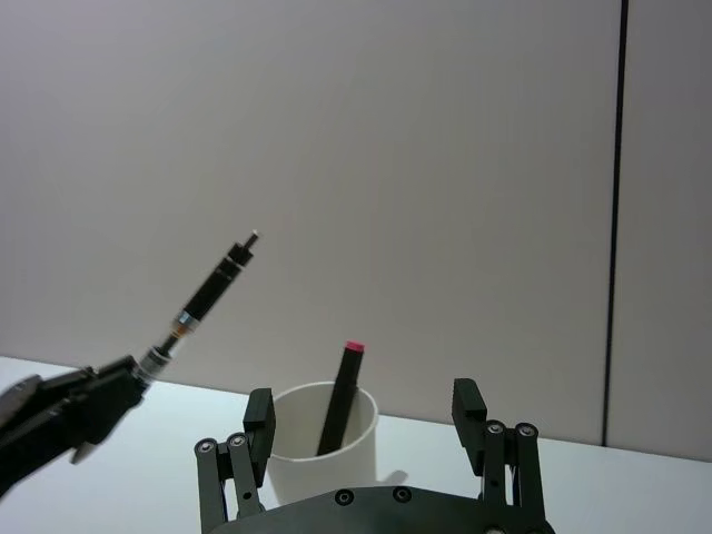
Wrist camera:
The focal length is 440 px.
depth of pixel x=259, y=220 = 18.3 inches.
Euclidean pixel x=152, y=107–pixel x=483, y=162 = 13.8 inches.
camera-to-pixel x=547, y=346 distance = 15.5 inches.
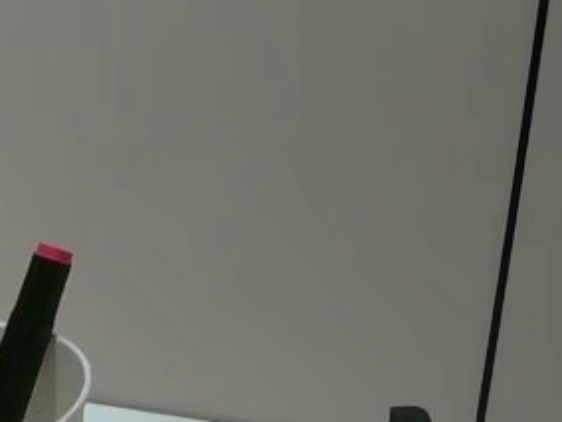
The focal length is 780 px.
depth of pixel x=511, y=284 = 15.5 inches.
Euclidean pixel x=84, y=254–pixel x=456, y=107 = 8.3 inches.
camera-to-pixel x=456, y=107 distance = 14.5 inches.
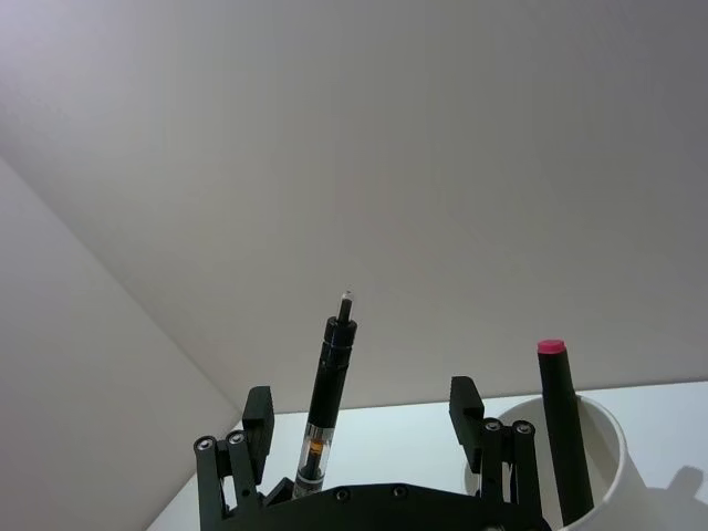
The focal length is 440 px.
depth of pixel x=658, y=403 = 13.4 inches.
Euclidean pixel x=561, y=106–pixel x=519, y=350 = 9.1 inches.
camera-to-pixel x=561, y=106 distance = 10.7 inches.
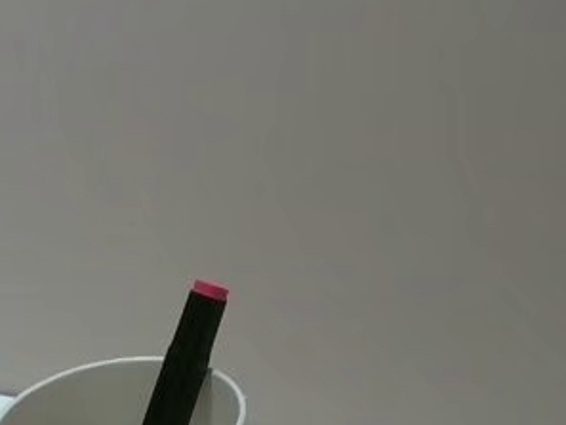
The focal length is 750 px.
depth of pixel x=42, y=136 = 17.5 inches.
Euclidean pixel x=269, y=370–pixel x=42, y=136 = 7.4 inches.
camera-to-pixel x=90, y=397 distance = 12.3 inches.
